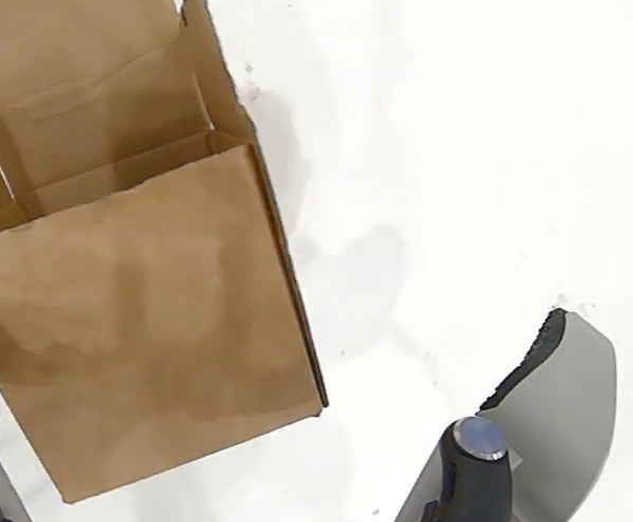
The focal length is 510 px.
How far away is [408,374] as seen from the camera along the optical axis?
0.25 metres

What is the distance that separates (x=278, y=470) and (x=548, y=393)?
0.627 ft

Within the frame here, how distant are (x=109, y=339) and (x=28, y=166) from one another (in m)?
0.09

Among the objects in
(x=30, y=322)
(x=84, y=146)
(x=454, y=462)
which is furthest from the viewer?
(x=84, y=146)

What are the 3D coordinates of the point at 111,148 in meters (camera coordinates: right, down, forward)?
(-0.078, -0.040, 0.179)

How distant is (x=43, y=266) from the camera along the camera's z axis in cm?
11.1

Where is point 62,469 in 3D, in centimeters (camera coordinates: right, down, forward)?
(-7.2, 5.9, 12.7)

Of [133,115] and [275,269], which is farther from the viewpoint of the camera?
[133,115]

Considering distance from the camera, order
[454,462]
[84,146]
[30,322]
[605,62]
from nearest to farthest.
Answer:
[454,462], [30,322], [84,146], [605,62]

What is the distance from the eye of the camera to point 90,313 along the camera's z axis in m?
0.12

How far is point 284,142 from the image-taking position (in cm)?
20.1

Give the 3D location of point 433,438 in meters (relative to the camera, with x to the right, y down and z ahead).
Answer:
(0.056, 0.094, 0.265)

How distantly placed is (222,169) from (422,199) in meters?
0.13

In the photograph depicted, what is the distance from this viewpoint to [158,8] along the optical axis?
0.17 m

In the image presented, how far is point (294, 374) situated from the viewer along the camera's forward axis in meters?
0.14

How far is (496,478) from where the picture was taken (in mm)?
74

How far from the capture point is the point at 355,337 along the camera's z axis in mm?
235

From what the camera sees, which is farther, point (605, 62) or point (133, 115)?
point (605, 62)

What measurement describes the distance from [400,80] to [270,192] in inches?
4.23

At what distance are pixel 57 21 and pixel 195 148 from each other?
6.3cm

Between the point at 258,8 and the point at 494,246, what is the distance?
5.66 inches

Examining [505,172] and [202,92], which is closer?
[202,92]

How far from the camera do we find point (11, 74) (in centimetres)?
16.4
